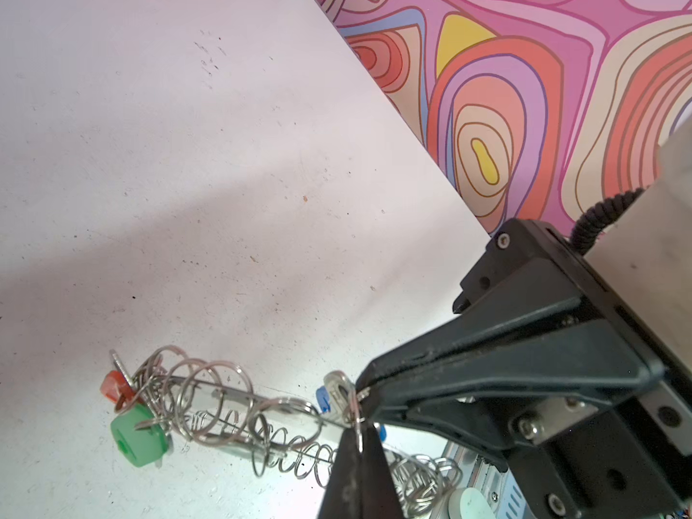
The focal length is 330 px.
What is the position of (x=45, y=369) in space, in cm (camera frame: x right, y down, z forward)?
(-20.6, 7.1, 23.1)

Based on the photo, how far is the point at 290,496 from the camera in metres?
0.273

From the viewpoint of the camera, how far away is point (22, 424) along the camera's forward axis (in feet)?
0.706

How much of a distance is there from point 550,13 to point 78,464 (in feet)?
2.390

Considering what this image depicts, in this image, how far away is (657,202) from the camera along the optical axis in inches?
3.91

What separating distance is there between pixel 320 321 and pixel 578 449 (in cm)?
26.5

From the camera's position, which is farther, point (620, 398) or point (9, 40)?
point (9, 40)

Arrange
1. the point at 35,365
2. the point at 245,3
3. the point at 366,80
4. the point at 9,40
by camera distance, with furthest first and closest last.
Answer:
the point at 366,80 > the point at 245,3 > the point at 9,40 > the point at 35,365

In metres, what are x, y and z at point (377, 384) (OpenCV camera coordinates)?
(0.009, 0.033, 0.091)

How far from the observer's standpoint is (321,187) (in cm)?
43.9

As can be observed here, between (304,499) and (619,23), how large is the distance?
2.209ft

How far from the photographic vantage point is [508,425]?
0.118 m

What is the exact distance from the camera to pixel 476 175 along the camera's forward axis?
2.172 feet

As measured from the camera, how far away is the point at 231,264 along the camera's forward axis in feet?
1.082

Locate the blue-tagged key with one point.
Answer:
(322,399)

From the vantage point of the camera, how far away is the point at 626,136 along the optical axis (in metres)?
0.487

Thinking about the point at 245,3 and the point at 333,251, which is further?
the point at 245,3

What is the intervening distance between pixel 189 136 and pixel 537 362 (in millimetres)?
387
